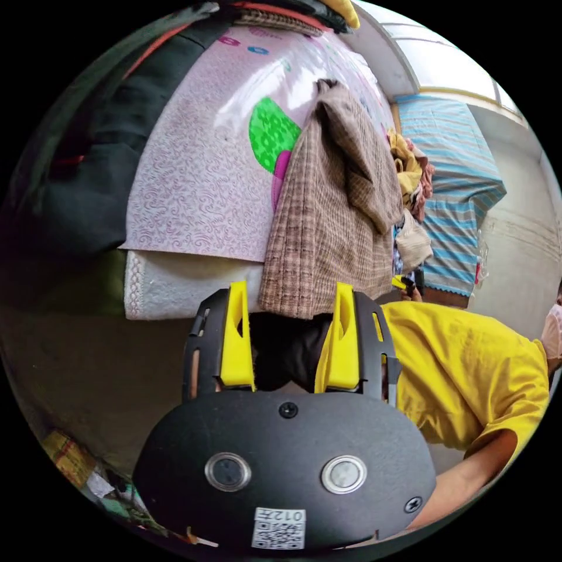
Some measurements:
Query: What's the front-to-back distance from the spot at (225, 357) to the spot at (407, 257), relative to the camera? In mm, please.
Result: 707 mm.
Query: Using depth, how far is the spot at (209, 353) from the spot at (361, 359)? In mm, please.
Result: 72 mm.
Query: distance from camera to the spot at (241, 368)? In mm, please.
Result: 65 mm.
Query: does the spot at (270, 227) sit closer to the lens than the spot at (361, 359) does
Result: No.
Query: How far off is the spot at (209, 353) from whoever took this picture? In mm, please.
Result: 69 mm.
Query: If I'm looking through this camera, how far away is the spot at (285, 157)? In mm, please.
Result: 193 mm.
Query: Not the pixel distance, the real one: how far is the spot at (225, 357) from the spot at (270, 227)? In mm, please.
Result: 168 mm.
